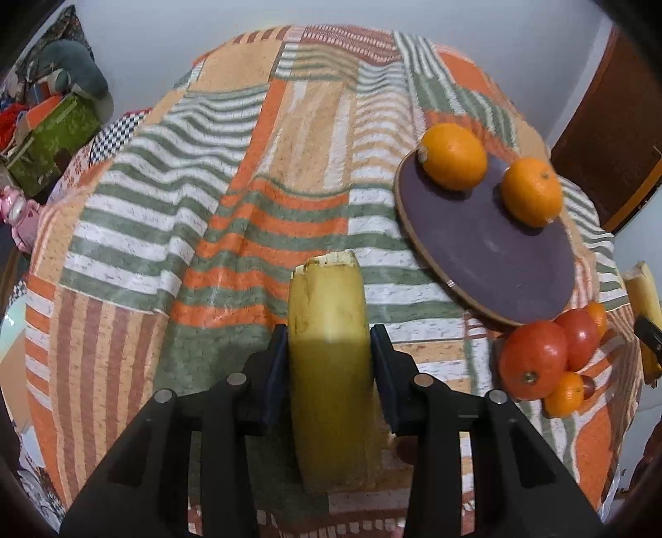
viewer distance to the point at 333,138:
9.1 in
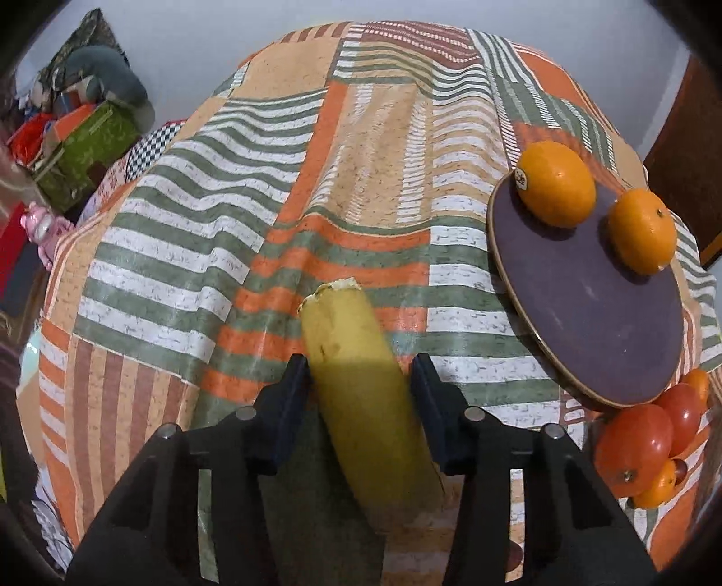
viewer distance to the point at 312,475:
3.9 in
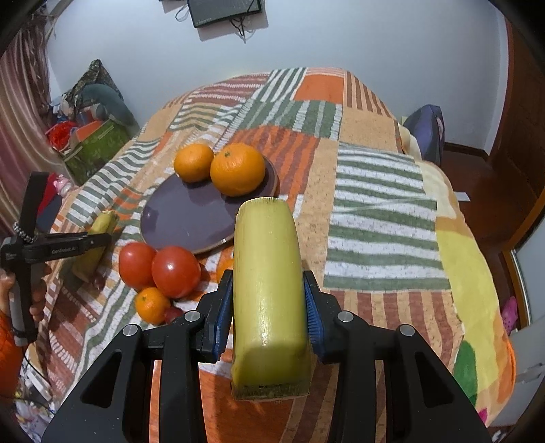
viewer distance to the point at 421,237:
7.1 in
